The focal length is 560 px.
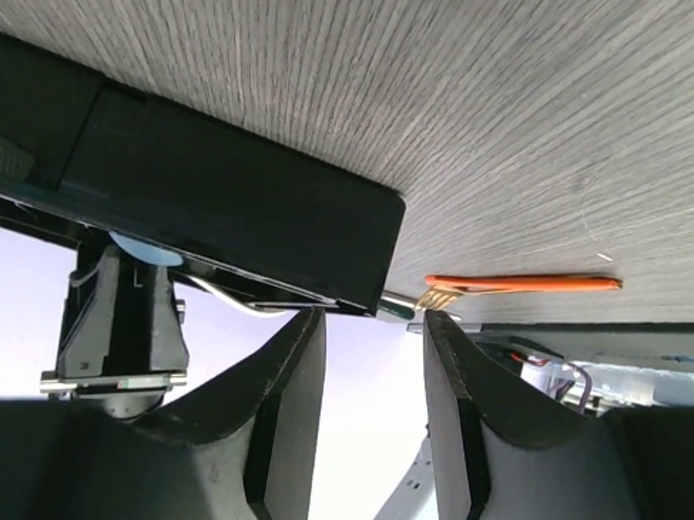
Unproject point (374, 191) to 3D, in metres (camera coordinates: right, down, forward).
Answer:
(0.011, -0.028, 0.225)

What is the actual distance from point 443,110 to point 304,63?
0.039 m

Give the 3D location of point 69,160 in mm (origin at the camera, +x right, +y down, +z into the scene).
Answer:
(-94, -34, 193)

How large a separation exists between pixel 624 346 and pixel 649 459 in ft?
1.517

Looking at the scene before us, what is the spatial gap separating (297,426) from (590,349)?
0.478m

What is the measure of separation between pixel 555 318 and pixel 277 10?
352mm

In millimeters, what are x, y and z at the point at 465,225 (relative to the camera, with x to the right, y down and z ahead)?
(53, -15, 249)

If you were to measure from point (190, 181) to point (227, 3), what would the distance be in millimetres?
85

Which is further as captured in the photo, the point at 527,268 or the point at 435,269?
the point at 435,269

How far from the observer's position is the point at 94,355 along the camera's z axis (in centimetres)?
32.5

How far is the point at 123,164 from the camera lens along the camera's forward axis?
19.8 cm

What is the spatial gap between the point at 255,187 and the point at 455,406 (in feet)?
0.484

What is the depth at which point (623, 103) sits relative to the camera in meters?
0.119

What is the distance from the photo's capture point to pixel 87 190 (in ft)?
0.635

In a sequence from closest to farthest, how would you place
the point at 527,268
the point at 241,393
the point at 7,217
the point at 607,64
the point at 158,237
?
1. the point at 241,393
2. the point at 607,64
3. the point at 158,237
4. the point at 527,268
5. the point at 7,217

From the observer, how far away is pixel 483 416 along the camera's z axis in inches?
2.91

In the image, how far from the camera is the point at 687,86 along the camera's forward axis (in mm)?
106

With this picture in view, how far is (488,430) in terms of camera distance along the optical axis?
66 millimetres

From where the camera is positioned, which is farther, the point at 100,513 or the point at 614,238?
the point at 614,238

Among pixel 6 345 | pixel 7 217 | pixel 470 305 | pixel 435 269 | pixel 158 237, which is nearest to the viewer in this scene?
pixel 158 237

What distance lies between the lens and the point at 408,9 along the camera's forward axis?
0.111m

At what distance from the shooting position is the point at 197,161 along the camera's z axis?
0.677 feet

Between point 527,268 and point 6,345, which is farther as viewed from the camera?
point 6,345
